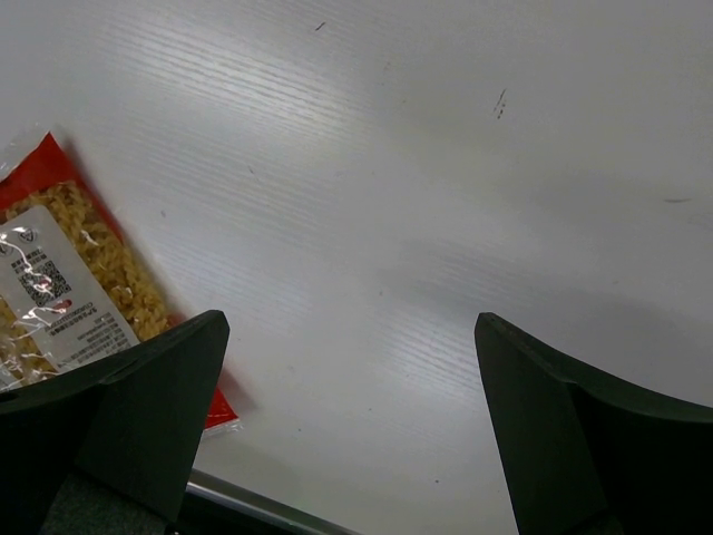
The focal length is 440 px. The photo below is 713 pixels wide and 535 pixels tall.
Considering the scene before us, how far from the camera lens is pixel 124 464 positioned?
0.286ft

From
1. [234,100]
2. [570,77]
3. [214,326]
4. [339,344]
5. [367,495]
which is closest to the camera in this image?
[214,326]

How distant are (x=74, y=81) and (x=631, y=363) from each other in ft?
1.351

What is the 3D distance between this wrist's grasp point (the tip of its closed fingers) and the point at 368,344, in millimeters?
161

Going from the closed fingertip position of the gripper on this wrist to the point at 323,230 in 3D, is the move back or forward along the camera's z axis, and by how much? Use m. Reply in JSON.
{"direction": "forward", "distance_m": 0.140}

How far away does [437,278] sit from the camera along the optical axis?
289 millimetres

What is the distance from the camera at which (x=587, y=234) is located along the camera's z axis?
0.271 meters

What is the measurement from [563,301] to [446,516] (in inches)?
7.47

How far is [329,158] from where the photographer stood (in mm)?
277

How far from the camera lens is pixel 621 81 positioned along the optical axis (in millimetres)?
248

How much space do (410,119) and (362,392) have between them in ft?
0.623

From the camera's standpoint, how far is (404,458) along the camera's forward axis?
12.81 inches

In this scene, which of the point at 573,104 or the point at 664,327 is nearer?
the point at 573,104

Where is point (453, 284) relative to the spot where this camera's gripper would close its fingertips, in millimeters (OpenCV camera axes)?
(63, -6, 140)

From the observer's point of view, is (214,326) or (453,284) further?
(453,284)

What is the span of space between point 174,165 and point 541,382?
27.2cm

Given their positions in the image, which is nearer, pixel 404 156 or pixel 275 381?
pixel 404 156

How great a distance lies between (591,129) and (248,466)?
0.340m

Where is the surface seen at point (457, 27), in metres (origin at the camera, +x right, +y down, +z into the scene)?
(0.052, -0.137, 0.250)

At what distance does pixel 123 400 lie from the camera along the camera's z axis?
0.284 ft

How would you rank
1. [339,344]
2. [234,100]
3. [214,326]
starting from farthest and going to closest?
[339,344], [234,100], [214,326]

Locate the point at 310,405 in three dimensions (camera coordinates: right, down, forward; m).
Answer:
(-0.042, 0.104, 0.323)

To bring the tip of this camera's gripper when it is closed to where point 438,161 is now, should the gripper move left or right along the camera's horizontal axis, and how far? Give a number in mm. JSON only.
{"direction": "right", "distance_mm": 50}

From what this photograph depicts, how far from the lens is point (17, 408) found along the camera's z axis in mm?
65

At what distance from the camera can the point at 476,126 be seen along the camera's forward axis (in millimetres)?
263

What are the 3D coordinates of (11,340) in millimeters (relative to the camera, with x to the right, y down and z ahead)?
(-228, 49, 278)

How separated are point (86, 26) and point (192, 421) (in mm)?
279
